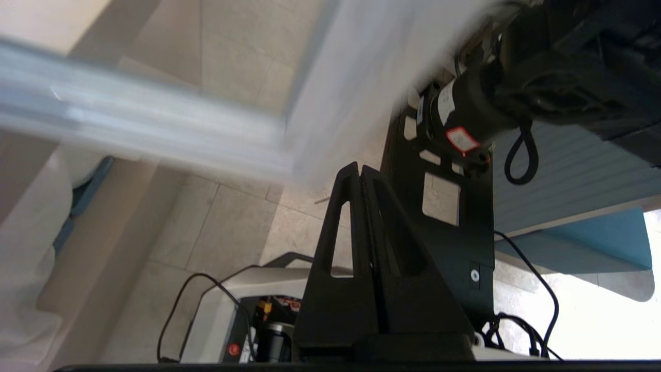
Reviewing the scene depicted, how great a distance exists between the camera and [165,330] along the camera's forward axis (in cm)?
109.2

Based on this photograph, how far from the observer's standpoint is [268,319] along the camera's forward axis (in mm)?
1024

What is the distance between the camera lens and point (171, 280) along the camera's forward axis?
1.17m

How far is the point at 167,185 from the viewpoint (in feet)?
3.23

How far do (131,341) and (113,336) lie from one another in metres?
0.05

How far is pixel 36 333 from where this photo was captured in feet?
2.00

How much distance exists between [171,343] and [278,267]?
16.77 inches

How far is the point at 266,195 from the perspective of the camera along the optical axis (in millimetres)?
1417

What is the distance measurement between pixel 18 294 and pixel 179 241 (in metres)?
0.65

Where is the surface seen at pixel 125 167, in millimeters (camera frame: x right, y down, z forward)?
(-477, -56, 777)

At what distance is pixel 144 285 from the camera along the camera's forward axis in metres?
1.11

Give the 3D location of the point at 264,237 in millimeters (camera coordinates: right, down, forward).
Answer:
(-270, 189, 1367)

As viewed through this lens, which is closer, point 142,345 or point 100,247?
point 100,247

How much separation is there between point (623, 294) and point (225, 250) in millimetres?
2278

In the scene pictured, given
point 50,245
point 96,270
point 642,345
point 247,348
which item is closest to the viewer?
point 50,245

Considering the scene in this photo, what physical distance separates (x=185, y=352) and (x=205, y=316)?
0.325 feet

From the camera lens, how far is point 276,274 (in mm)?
1054

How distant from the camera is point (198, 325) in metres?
0.94

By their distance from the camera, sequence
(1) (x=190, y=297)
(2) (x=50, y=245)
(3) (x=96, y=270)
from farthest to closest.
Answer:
(1) (x=190, y=297) → (3) (x=96, y=270) → (2) (x=50, y=245)

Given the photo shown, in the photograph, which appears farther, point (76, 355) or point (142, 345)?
point (142, 345)

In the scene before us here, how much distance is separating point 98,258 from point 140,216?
0.14m

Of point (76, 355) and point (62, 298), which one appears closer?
point (62, 298)

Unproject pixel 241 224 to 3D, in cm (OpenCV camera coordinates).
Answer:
(-35.6, 13.2, 133.6)
